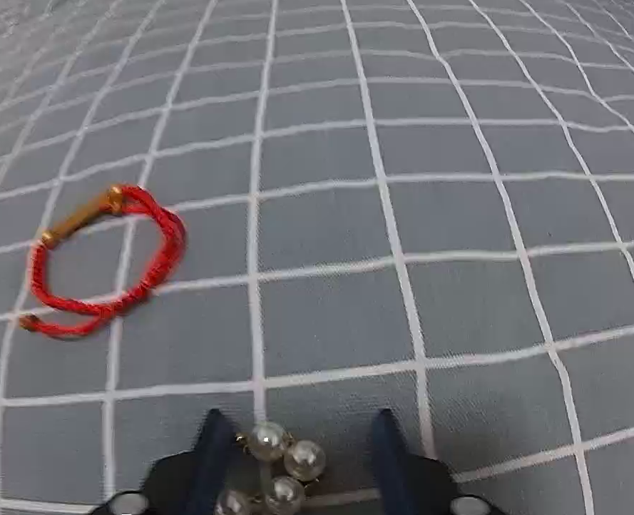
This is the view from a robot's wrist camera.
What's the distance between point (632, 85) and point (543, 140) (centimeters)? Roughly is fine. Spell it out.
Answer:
twelve centimetres
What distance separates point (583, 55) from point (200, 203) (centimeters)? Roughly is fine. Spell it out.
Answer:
twenty-seven centimetres
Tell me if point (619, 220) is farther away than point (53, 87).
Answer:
nope
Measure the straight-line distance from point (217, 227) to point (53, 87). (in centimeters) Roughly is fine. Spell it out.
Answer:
twenty centimetres
